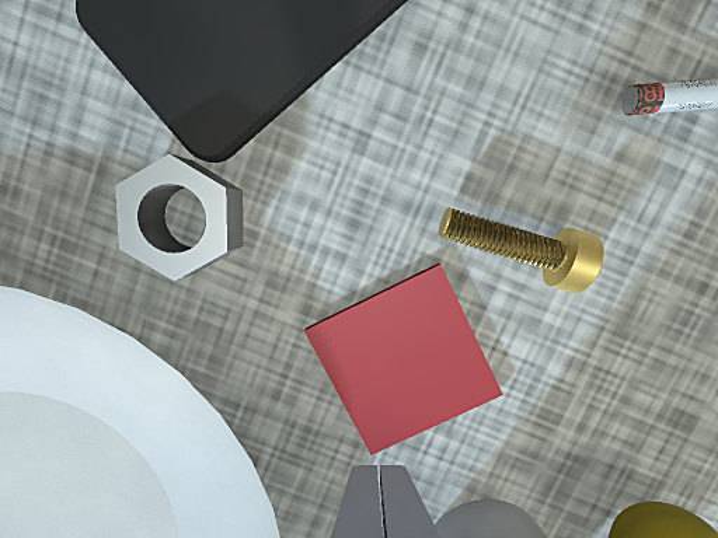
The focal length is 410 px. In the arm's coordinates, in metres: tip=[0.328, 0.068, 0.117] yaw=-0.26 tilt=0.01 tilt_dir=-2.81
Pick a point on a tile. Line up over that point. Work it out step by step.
Tile: pixel (404, 359)
Where the gripper would land: (373, 394)
Error right in the image: about 0.012 m
Error up in the image: about 0.016 m
Image right, in the arm's axes = (cos(yaw), sin(yaw)) = (cos(-0.26), sin(-0.26)) = (0.966, -0.257)
Image up, in the arm's axes = (-sin(yaw), cos(yaw)) = (0.257, 0.966)
Move = error right * image right + error up * image up = 0.012 * (0.966, -0.257) + 0.016 * (0.257, 0.966) = (0.016, 0.012) m
Goal = tip + move = (0.328, 0.068) + (0.016, 0.012) = (0.344, 0.080) m
Length of the move = sqrt(0.016^2 + 0.012^2) = 0.02000 m
Already lined up (within 0.02 m)? 0.02000 >= 0.02, so no
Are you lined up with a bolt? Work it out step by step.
Bolt: pixel (560, 258)
Where the gripper would land: (373, 394)
Error right in the image: about 0.068 m
Error up in the image: about 0.057 m
Image right, in the arm's axes = (cos(yaw), sin(yaw)) = (cos(-0.26), sin(-0.26)) = (0.966, -0.257)
Image up, in the arm's axes = (-sin(yaw), cos(yaw)) = (0.257, 0.966)
Move = error right * image right + error up * image up = 0.068 * (0.966, -0.257) + 0.057 * (0.257, 0.966) = (0.080, 0.038) m
Goal = tip + move = (0.328, 0.068) + (0.080, 0.038) = (0.408, 0.106) m
Length of the move = sqrt(0.080^2 + 0.038^2) = 0.089 m
Lined up (within 0.02 m)? 0.089 >= 0.02, so no
